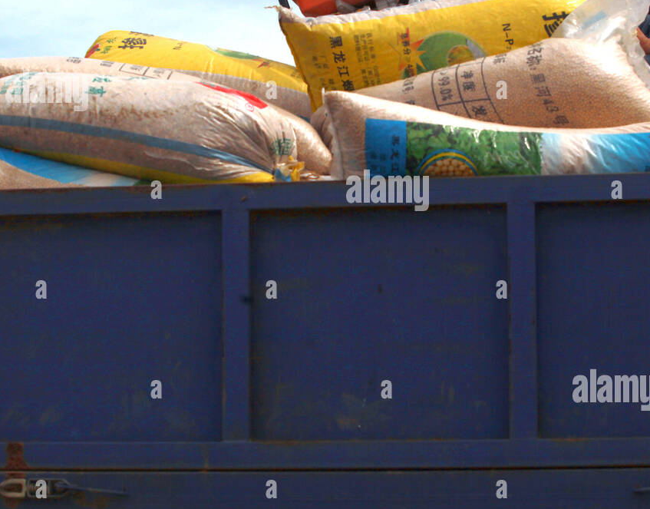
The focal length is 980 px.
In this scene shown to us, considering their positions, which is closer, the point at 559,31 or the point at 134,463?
the point at 134,463

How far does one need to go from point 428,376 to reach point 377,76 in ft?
3.26

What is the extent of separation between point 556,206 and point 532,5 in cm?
86

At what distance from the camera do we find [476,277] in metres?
2.16

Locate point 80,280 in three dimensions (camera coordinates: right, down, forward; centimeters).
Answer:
(-56, 6, 231)

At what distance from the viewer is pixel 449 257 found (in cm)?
217

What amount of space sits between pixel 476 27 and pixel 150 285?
46.9 inches

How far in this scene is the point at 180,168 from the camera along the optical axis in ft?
7.91

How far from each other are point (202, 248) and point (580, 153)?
0.90m

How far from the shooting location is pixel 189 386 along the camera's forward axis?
224cm

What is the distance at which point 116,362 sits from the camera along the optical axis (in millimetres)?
2272

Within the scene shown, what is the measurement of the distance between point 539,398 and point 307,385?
0.52 metres

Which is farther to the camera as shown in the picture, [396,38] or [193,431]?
[396,38]

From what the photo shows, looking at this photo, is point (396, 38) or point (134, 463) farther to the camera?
point (396, 38)

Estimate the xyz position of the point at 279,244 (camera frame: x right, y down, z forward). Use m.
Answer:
(-0.10, -0.02, 2.23)

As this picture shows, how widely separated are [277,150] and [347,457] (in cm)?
79

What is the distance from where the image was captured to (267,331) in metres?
2.22

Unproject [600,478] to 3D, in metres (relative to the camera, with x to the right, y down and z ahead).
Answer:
(0.59, 0.48, 2.08)

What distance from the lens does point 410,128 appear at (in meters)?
2.29

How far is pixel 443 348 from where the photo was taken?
7.09ft

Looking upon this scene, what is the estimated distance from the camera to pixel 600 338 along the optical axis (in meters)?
2.11
